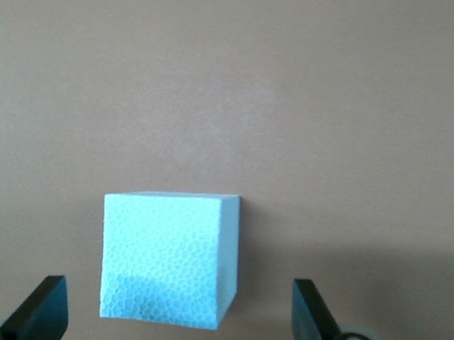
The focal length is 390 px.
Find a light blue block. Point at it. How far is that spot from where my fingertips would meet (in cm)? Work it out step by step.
Where the fingertips would meet: at (183, 286), depth ≈ 16.4 cm
Light blue block: at (170, 242), depth ≈ 18.2 cm
Ahead = object depth - fingertip depth = 18.2 - 16.4 = 1.8 cm
Right of the fingertips ≈ -0.8 cm
Down from the fingertips ≈ -1.5 cm
Distance = √(ahead² + right² + down²) = √(1.8² + (-0.8)² + (-1.5)²) = 2.5 cm
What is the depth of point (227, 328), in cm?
23.2
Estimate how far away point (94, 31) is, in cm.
27.2
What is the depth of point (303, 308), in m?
0.129
